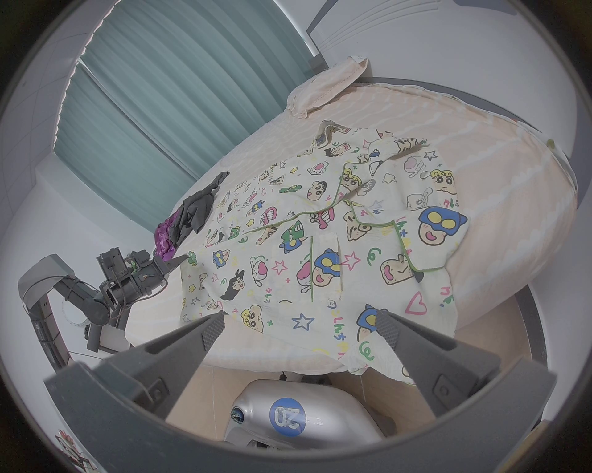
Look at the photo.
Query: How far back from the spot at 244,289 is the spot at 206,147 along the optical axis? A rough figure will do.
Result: 46 inches
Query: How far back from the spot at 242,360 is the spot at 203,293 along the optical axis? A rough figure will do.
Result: 4 inches
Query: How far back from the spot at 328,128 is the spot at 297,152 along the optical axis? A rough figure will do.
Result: 4 inches
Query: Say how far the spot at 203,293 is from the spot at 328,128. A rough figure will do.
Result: 19 inches
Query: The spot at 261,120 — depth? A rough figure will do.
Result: 52 inches
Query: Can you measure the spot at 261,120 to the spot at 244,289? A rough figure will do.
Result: 64 inches
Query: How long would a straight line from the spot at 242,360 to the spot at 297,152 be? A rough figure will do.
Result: 20 inches
